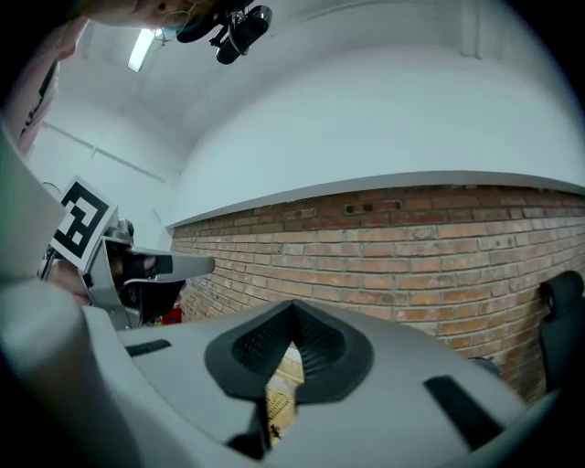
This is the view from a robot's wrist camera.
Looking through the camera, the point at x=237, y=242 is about eighty-three centimetres away.
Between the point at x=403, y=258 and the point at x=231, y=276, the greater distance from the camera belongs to the point at x=231, y=276.
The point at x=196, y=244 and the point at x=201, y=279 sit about thirty-six centimetres from each other.
